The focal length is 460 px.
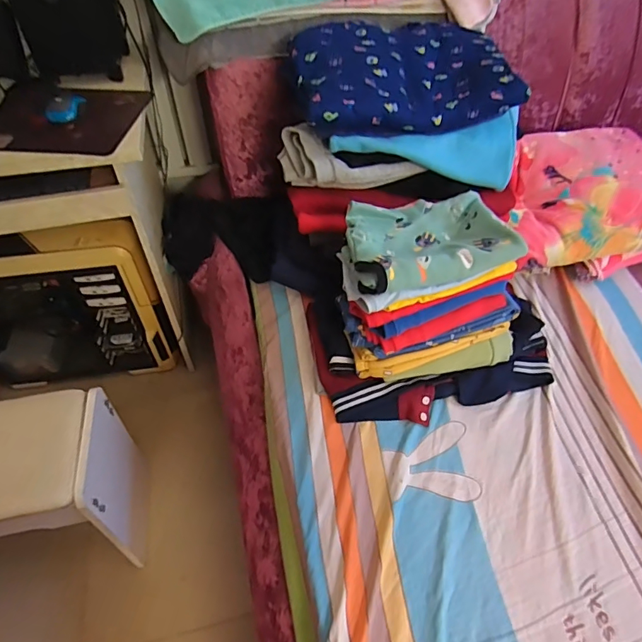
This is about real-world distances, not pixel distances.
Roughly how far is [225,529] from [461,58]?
3.580 feet

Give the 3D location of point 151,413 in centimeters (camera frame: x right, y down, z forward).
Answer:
(-43.1, 23.5, 117.7)

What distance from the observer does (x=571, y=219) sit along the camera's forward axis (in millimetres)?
960

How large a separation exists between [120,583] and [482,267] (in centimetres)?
97.4

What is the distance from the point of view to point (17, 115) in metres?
0.867

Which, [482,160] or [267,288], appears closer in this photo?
[482,160]

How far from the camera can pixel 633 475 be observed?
753 millimetres

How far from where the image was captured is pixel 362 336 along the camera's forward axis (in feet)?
2.707

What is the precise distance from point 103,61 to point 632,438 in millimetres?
1233

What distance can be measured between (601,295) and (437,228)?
0.488 meters

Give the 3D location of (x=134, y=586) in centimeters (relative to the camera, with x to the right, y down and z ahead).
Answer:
(-39.8, 56.4, 98.3)

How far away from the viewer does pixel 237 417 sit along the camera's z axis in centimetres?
93.5

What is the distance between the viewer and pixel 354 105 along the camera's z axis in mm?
811

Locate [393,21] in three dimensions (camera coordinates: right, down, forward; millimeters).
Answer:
(150, -622, 960)

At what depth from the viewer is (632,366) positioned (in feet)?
2.966

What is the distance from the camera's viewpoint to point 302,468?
770mm

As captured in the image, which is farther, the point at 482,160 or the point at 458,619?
the point at 482,160

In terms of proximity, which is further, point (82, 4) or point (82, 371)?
point (82, 371)

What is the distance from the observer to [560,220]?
96.8cm

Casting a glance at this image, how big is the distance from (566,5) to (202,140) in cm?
96.1

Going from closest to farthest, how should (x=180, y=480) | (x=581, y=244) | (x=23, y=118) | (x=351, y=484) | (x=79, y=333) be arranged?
(x=351, y=484) < (x=23, y=118) < (x=581, y=244) < (x=180, y=480) < (x=79, y=333)

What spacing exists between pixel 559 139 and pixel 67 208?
3.496ft

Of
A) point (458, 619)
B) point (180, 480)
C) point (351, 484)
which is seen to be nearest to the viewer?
point (458, 619)
